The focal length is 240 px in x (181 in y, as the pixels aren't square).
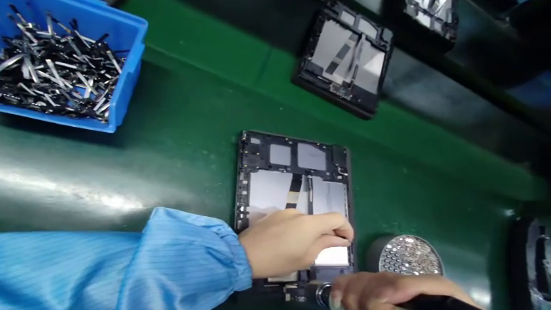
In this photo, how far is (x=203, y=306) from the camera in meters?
0.139

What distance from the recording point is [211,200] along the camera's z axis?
0.777ft

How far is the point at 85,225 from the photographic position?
0.173m

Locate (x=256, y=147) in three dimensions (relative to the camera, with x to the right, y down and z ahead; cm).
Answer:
(-2.3, -1.0, 28.1)

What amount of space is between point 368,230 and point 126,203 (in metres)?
0.312

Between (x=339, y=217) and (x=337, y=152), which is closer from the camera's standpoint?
(x=339, y=217)

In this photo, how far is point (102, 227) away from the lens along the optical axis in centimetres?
17.7

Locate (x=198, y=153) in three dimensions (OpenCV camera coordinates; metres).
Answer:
(-0.085, -0.004, 0.255)

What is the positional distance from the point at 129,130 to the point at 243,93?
0.523 feet

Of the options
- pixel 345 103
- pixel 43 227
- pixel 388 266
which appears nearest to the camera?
pixel 43 227

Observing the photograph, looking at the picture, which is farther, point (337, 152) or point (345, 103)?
point (345, 103)

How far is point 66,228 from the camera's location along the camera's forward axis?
0.546ft

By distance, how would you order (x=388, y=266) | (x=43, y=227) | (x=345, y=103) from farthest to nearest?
(x=345, y=103)
(x=388, y=266)
(x=43, y=227)

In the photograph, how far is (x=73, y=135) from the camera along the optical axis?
205 millimetres

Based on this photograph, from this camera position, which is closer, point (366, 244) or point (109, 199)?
point (109, 199)

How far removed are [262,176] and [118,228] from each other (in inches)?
6.47

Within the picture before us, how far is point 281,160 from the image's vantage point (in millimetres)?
292

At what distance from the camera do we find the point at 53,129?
0.200 meters

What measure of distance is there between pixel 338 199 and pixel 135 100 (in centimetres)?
28.1

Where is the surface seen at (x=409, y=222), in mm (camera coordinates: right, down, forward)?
(195, 137, 384)

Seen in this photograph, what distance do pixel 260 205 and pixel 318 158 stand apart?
0.390ft

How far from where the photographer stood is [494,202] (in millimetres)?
521

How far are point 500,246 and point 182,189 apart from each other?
1.892ft
